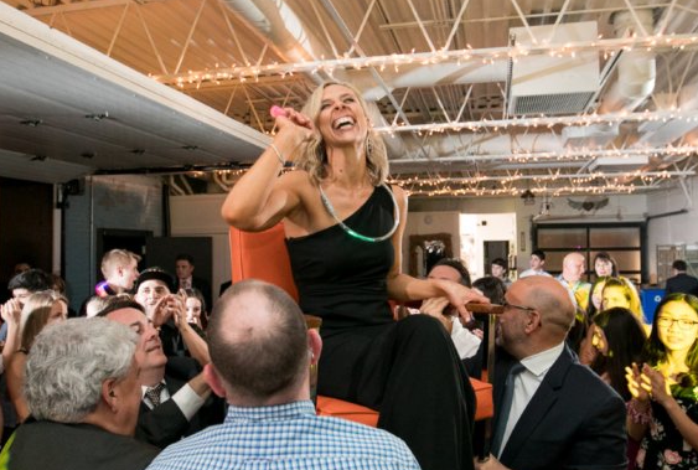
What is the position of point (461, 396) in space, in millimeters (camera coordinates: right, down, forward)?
(262, 372, 1520)

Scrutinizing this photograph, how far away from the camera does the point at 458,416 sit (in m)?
1.48

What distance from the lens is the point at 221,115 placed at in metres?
6.87

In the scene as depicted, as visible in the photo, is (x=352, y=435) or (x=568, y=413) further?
(x=568, y=413)

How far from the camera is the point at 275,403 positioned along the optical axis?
1225mm

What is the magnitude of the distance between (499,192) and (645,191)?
4.97m

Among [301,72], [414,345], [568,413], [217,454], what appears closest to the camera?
[217,454]

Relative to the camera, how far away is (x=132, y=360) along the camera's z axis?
172 centimetres

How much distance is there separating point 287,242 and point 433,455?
71 cm

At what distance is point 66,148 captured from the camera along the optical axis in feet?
25.3

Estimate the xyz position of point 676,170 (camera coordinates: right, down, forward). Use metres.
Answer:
(7.57, -1.49, 14.95)

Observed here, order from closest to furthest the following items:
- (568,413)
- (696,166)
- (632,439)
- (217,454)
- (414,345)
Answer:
(217,454), (414,345), (568,413), (632,439), (696,166)

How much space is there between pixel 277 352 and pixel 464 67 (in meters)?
6.34

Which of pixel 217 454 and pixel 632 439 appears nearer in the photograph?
pixel 217 454

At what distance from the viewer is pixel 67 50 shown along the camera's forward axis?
163 inches

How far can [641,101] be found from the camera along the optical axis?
25.3ft

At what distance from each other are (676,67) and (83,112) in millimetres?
8350

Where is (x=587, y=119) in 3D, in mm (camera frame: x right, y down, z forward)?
(3019, -1460, 8224)

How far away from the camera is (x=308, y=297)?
1.81 m

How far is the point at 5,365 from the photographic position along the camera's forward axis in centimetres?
321

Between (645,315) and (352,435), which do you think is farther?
(645,315)

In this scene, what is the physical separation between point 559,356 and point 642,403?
1.21m

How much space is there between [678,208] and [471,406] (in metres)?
18.0
